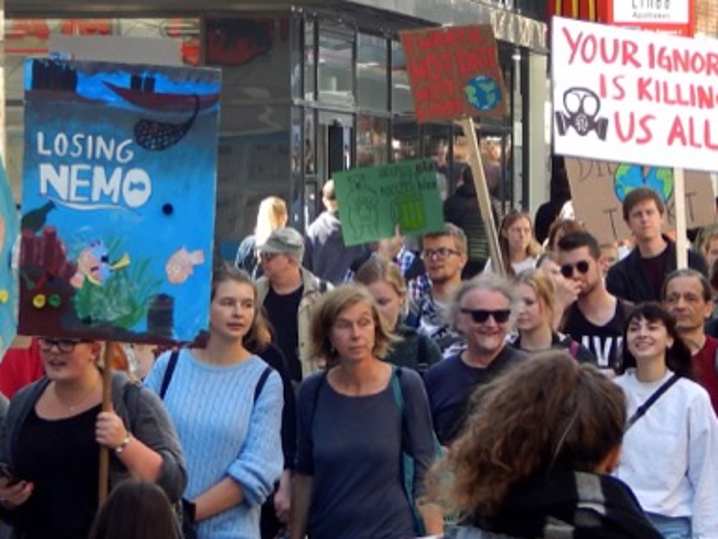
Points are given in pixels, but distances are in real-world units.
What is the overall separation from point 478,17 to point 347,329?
2519cm

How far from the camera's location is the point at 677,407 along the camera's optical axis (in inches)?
334

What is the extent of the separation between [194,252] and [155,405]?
48 centimetres

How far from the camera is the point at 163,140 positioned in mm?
7751

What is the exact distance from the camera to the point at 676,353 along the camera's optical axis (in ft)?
31.1

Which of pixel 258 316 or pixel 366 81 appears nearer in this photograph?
pixel 258 316

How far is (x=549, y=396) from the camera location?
18.4ft

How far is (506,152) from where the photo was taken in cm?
3867

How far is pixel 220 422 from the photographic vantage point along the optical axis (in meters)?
8.92

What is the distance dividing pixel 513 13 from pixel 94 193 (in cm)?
2871

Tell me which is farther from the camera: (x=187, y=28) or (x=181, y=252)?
(x=187, y=28)

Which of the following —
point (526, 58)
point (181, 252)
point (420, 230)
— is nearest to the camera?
point (181, 252)

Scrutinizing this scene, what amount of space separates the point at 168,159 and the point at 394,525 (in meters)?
1.70

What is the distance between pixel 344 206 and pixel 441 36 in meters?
1.46

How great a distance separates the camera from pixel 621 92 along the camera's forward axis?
1286cm

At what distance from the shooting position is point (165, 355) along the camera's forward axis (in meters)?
9.22

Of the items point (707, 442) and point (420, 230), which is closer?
point (707, 442)

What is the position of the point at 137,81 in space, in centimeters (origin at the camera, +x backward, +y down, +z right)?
(-780, -54, -64)

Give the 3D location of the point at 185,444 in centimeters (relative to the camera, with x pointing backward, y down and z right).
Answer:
(-892, 58, -57)

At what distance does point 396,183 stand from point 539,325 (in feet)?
14.6

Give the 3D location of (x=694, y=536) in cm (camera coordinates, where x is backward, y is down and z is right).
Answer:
(-844, 83, 104)

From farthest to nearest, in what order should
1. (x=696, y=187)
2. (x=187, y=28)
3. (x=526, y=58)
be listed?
(x=526, y=58), (x=187, y=28), (x=696, y=187)

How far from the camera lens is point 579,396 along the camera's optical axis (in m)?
5.63
